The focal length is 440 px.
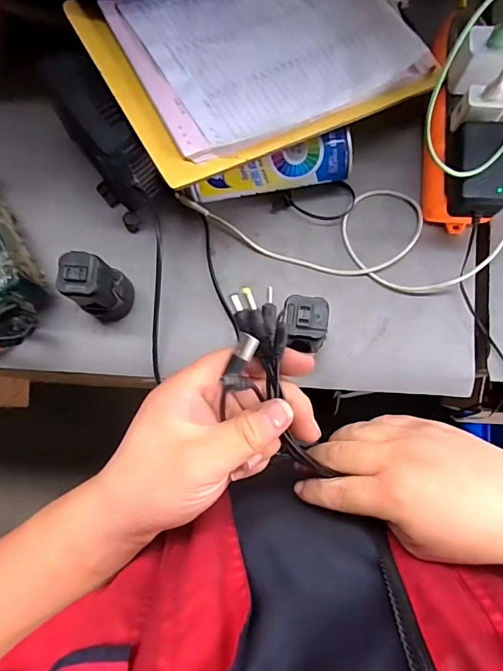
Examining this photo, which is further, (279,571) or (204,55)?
(204,55)

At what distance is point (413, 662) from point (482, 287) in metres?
0.362

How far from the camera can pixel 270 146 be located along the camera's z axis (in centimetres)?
40.3

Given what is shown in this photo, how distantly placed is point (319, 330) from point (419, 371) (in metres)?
0.135

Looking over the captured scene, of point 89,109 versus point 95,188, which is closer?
point 89,109

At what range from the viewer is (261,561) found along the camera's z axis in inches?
10.81

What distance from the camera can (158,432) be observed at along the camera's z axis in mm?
225

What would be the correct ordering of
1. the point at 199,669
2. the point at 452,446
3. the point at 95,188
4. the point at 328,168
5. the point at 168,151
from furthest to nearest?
the point at 95,188
the point at 328,168
the point at 168,151
the point at 452,446
the point at 199,669

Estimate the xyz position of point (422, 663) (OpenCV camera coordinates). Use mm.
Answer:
(83, 160, 196)

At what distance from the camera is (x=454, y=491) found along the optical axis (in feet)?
0.805

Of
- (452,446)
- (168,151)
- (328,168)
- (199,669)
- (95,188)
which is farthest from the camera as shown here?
(95,188)

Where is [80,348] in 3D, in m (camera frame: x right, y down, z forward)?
(-0.183, 0.016, 0.477)

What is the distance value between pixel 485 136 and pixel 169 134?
0.917 feet

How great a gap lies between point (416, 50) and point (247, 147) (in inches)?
7.36

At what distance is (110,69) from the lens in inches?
16.01

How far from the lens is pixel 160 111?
1.288ft

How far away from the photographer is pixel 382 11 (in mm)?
444

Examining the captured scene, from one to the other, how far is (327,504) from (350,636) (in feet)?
0.256

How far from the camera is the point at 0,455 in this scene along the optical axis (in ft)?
5.838

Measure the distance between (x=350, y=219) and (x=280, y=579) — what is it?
353 mm

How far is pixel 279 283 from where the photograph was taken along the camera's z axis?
0.464 meters

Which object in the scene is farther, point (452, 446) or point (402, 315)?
point (402, 315)

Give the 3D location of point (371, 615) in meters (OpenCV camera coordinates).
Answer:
(0.069, 0.161, 0.233)
